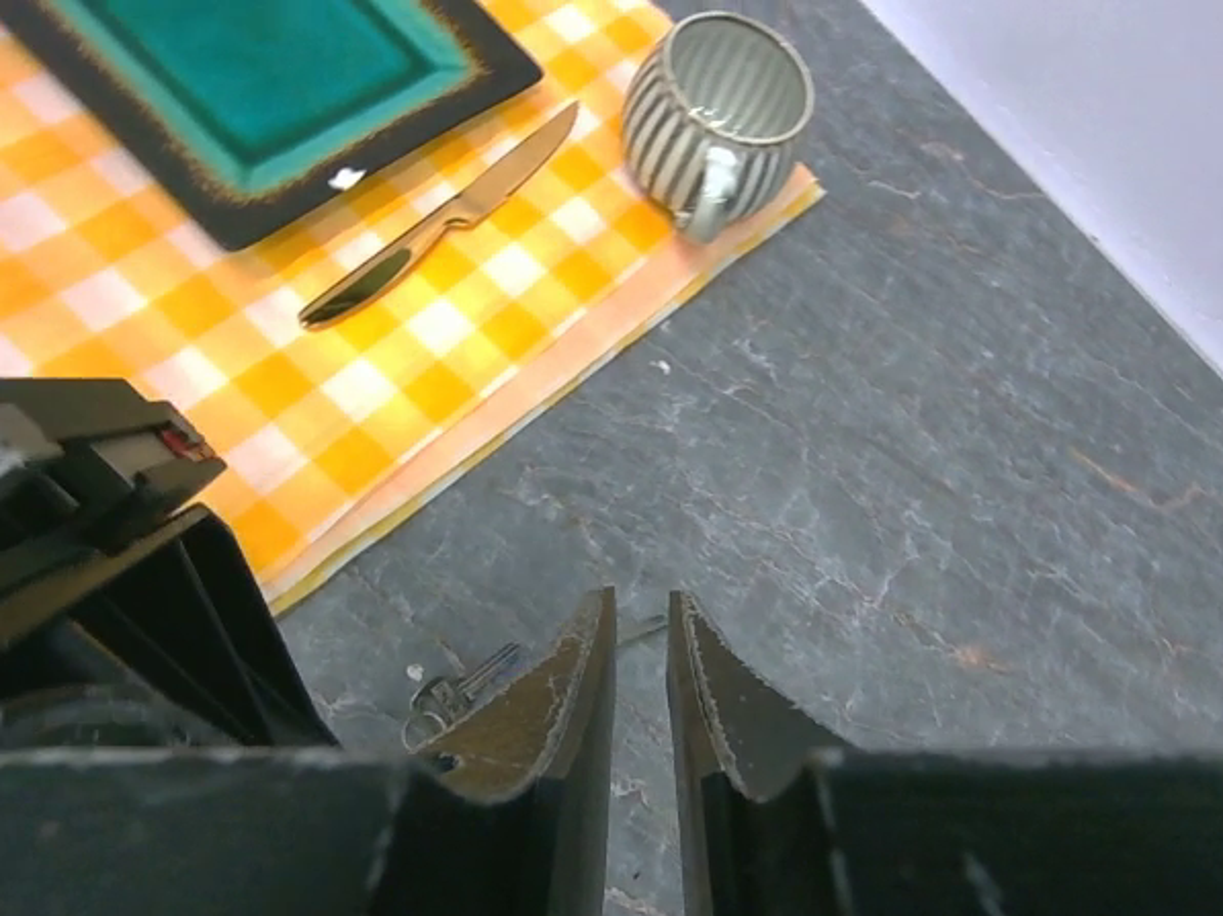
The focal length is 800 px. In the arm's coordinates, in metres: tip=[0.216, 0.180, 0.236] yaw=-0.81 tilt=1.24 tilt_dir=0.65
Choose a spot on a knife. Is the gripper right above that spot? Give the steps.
Knife: at (494, 185)
Spot straight below the gripper: (491, 715)
Offset right in the image ≈ -0.017 m
Offset up in the image ≈ 0.277 m
Image right, in the arm's axes = (cos(yaw), sin(yaw)) = (cos(-0.81), sin(-0.81)) = (0.689, -0.724)
Image up, in the arm's axes = (-sin(yaw), cos(yaw)) = (0.724, 0.689)
Move = offset right × image right + offset up × image up = -0.017 × (0.689, -0.724) + 0.277 × (0.724, 0.689) = (0.189, 0.203) m
New position = tip + move = (0.216, 0.180) + (0.189, 0.203) = (0.405, 0.383) m
Distance to move = √(0.189² + 0.203²) = 0.277 m
Lined up (within 0.02 m)? 0.277 ≥ 0.02, so no
